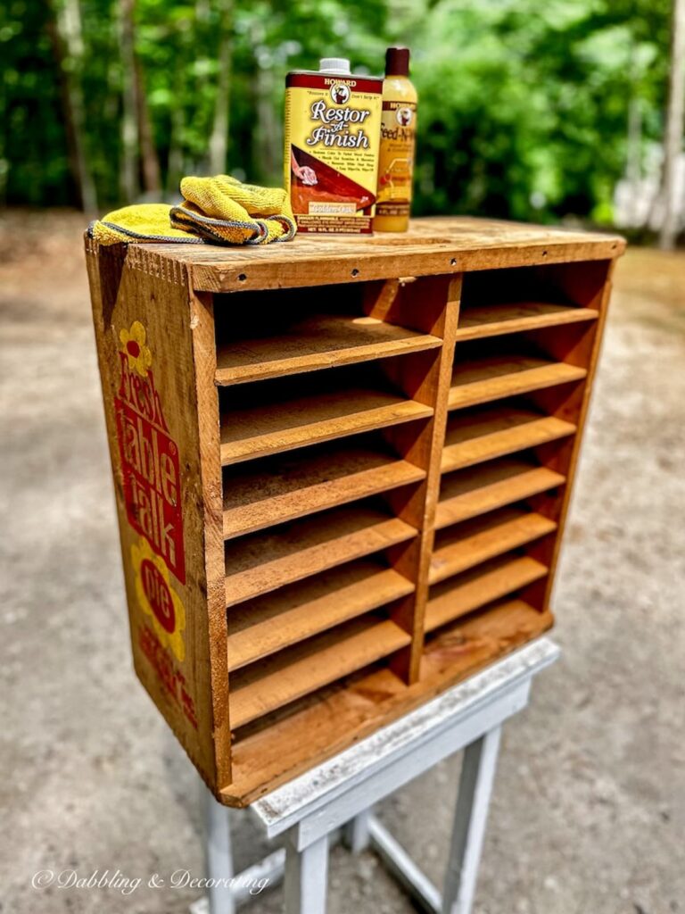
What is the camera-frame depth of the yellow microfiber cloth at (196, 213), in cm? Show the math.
Edges: (89, 225), (296, 227)
True size across the view ≈ 29.6 cm
Size in the image = √((296 − 89)² + (227 − 225)²) = 207 px
Focal length ≈ 690 px
Depth = focal length × true size ÷ size in the image = 690 × 29.6 ÷ 207 = 98.7 cm
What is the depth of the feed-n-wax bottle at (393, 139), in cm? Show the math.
Edges: (403, 47), (391, 232)
True size across the view ≈ 31.9 cm
Size in the image = √((403 − 391)² + (232 − 47)²) = 185 px
Depth = focal length × true size ÷ size in the image = 690 × 31.9 ÷ 185 = 119.0 cm
